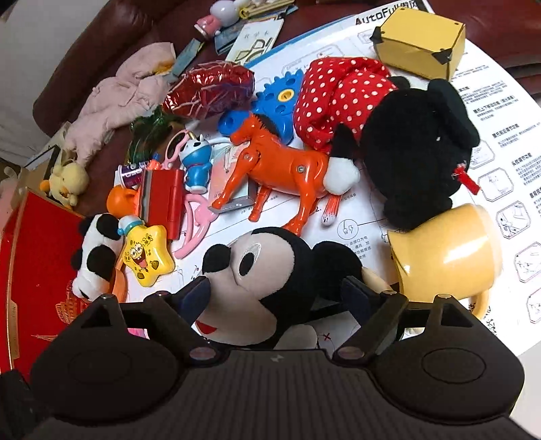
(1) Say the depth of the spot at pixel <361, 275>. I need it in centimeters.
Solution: 18.5 cm
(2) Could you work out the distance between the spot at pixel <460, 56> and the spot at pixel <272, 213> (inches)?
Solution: 13.8 in
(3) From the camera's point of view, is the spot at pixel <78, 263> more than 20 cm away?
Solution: Yes
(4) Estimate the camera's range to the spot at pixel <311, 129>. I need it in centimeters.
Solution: 21.6 cm
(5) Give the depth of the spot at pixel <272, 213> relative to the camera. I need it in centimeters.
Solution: 29.2 cm
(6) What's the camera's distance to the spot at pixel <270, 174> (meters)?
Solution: 0.255 m
